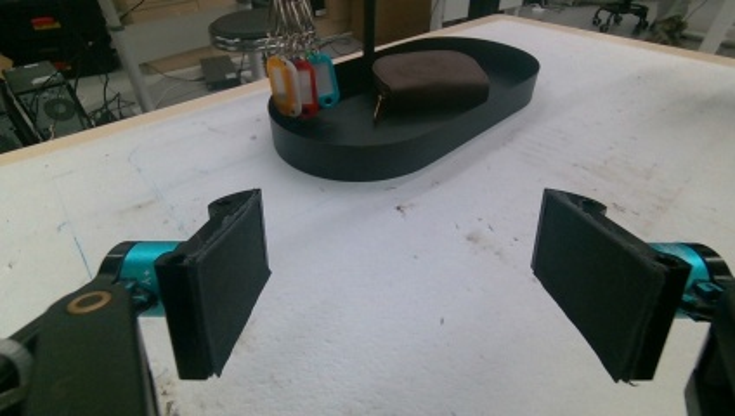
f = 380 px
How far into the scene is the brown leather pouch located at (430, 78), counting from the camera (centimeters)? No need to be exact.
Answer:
Around 35 cm.
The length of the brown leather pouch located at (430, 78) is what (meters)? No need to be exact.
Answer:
Maybe 0.11 m.
